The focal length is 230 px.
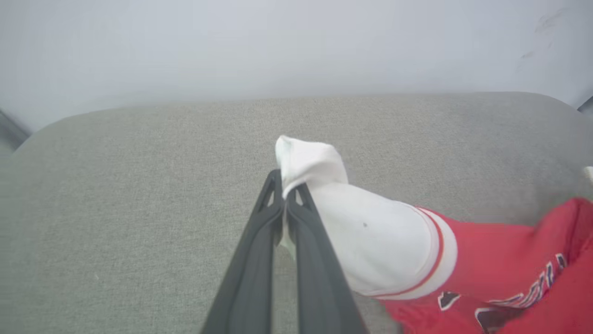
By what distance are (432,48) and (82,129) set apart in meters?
0.735

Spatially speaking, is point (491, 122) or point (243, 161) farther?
point (491, 122)

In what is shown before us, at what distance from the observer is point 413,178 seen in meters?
0.288

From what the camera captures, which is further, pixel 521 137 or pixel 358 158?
pixel 521 137

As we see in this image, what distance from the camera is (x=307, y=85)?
573 mm

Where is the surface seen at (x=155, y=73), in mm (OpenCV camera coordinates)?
(-306, -191, 497)

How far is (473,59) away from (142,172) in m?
0.793

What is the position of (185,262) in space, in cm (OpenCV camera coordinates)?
(-10.2, 9.7, 21.0)

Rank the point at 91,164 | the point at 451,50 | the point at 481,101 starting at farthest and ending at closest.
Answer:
the point at 451,50
the point at 481,101
the point at 91,164

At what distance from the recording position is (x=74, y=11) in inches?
15.09

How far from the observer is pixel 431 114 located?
1.276 ft

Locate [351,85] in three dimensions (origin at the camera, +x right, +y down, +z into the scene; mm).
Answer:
(151, -195, 593)

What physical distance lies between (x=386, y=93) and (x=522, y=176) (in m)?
0.393

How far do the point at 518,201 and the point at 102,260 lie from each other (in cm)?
47.7

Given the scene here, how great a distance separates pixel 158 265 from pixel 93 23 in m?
0.475

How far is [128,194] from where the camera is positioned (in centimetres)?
25.4

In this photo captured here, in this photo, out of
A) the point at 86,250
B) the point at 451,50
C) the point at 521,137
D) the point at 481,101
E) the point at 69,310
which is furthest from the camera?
the point at 451,50

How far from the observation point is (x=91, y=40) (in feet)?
1.389

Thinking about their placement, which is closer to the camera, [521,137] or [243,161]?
[243,161]

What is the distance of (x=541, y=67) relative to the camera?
63.6 centimetres

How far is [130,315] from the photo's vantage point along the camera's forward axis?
18.3 cm

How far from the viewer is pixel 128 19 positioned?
0.409 meters

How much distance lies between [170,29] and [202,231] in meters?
0.413
